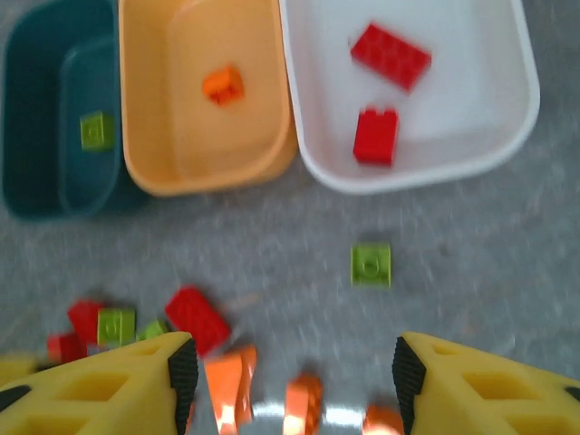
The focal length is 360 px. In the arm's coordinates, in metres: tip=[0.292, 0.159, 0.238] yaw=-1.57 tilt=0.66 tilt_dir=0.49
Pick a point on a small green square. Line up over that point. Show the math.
Small green square: at (372, 257)
Where the gripper would land: (382, 286)
Offset right in the picture ≈ -0.008 m
Offset up in the picture ≈ 0.023 m
Picture right, in the arm's axes = (cos(yaw), sin(yaw)) = (cos(-1.57), sin(-1.57)) = (0.001, -1.000)
Picture up, in the arm's axes = (-sin(yaw), cos(yaw)) = (1.000, 0.001)
Move = offset right * picture right + offset up * picture up = -0.008 * (0.001, -1.000) + 0.023 * (1.000, 0.001) = (0.023, 0.008) m
Target = tip + move = (0.292, 0.159) + (0.023, 0.008) = (0.315, 0.167) m
Distance to move = sqrt(0.023^2 + 0.008^2) = 0.024 m
Lined up already (within 0.02 m)? 0.024 >= 0.02, so no
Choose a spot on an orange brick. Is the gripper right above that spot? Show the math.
Orange brick: at (222, 86)
Where the gripper would land: (382, 286)
Offset right in the picture ≈ -0.141 m
Offset up in the picture ≈ 0.185 m
Picture right, in the arm's axes = (cos(yaw), sin(yaw)) = (cos(-1.57), sin(-1.57)) = (0.001, -1.000)
Picture up, in the arm's axes = (-sin(yaw), cos(yaw)) = (1.000, 0.001)
Move = offset right * picture right + offset up * picture up = -0.141 * (0.001, -1.000) + 0.185 * (1.000, 0.001) = (0.185, 0.141) m
Target = tip + move = (0.292, 0.159) + (0.185, 0.141) = (0.477, 0.300) m
Distance to move = sqrt(0.185^2 + 0.141^2) = 0.233 m
Lined up (within 0.02 m)? 0.233 >= 0.02, so no
